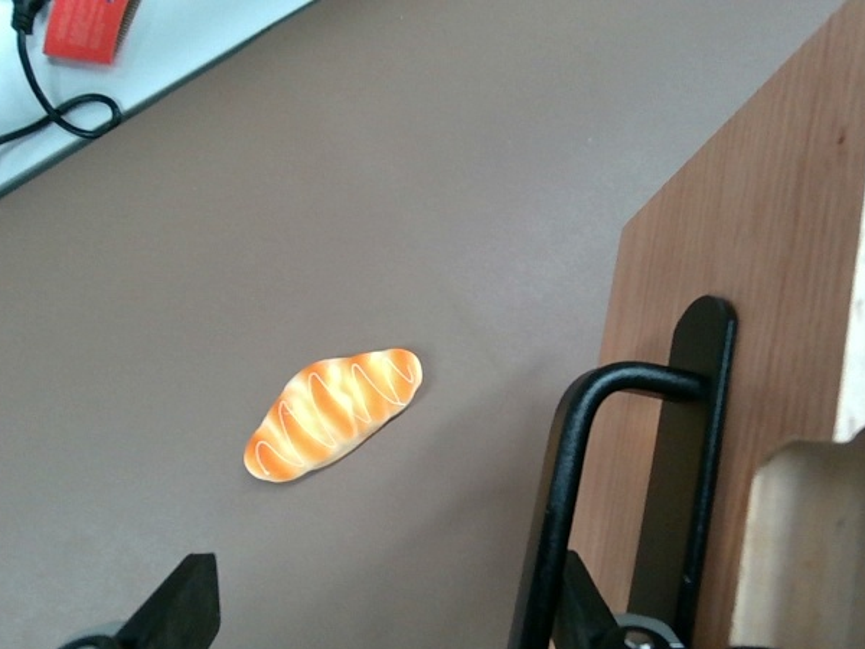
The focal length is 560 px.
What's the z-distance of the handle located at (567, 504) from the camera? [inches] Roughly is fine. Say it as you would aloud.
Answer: Five inches.
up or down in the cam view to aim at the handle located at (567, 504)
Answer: Up.
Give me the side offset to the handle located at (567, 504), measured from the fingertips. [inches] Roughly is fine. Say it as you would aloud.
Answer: Right by two inches.
